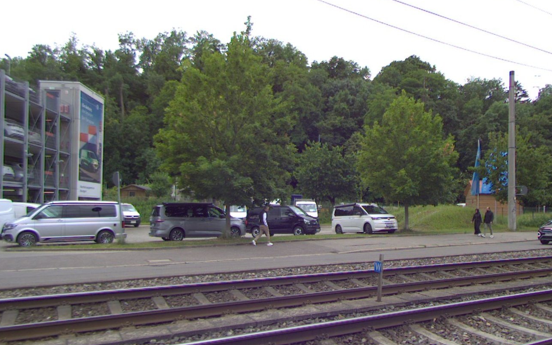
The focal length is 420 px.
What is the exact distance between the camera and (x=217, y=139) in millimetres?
19667

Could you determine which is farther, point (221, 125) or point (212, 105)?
point (221, 125)

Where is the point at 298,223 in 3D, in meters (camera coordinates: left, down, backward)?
(-1.41, 2.98, -25.42)

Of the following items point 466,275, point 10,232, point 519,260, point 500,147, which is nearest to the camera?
point 466,275

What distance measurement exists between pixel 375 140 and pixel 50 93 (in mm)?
24284

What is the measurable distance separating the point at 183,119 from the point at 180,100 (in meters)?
0.77

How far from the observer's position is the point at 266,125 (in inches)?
785

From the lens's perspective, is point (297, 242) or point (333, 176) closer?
point (297, 242)

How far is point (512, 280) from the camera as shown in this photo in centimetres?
761

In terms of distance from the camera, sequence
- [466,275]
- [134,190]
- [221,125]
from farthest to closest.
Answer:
[134,190] > [221,125] > [466,275]

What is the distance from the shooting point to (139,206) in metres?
44.5

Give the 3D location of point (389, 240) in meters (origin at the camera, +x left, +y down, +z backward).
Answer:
(-5.62, 3.21, -20.40)

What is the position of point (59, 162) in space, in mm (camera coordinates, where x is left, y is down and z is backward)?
(17470, -757, -35520)

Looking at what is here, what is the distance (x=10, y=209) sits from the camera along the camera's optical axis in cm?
2302

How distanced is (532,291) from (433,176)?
19.1 m

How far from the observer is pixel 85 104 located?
37.8 meters

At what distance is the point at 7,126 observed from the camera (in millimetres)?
28882

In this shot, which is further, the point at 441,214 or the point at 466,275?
the point at 441,214

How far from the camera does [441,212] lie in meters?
33.1

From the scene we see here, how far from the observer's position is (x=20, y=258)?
1352 cm

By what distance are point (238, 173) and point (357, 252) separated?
708cm

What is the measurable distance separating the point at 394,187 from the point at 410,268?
15313 mm

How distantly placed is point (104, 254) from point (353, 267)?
9.66 m
